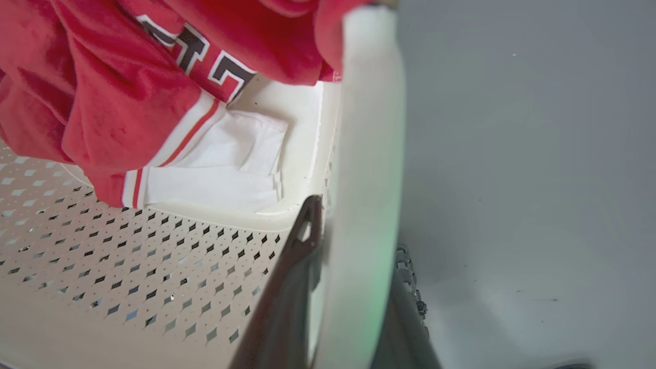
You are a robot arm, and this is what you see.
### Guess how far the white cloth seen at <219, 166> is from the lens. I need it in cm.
23.8 centimeters

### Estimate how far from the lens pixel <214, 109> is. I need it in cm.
20.6 centimeters

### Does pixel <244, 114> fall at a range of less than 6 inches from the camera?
no

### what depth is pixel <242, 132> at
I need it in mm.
222 millimeters

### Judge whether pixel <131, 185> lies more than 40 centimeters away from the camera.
no

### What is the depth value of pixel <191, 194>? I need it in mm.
260 millimeters

